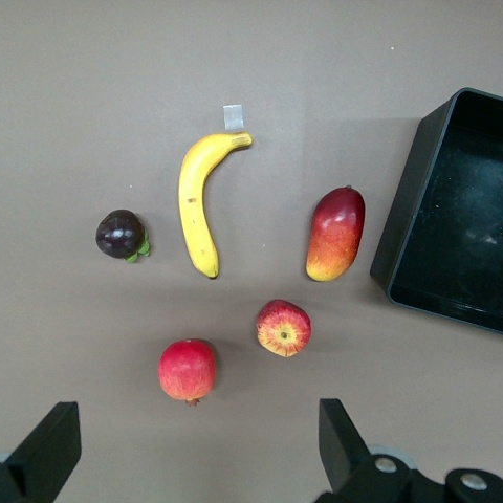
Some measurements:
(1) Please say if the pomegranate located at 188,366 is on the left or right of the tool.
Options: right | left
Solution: left
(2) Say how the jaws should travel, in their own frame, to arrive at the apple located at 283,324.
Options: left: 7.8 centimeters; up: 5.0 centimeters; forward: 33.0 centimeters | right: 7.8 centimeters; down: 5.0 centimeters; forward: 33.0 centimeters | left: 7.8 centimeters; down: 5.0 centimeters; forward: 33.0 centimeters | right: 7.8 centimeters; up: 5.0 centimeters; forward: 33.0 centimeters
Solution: right: 7.8 centimeters; down: 5.0 centimeters; forward: 33.0 centimeters
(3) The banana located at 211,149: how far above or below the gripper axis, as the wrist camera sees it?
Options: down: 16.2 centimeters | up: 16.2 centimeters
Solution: up: 16.2 centimeters
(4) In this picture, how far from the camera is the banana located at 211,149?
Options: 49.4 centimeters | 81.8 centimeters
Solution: 49.4 centimeters
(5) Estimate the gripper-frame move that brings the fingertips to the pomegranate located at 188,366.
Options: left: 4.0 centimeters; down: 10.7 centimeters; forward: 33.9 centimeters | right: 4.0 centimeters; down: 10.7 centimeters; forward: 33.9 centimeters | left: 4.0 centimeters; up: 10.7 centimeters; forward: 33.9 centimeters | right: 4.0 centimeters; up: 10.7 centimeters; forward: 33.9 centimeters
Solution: left: 4.0 centimeters; down: 10.7 centimeters; forward: 33.9 centimeters
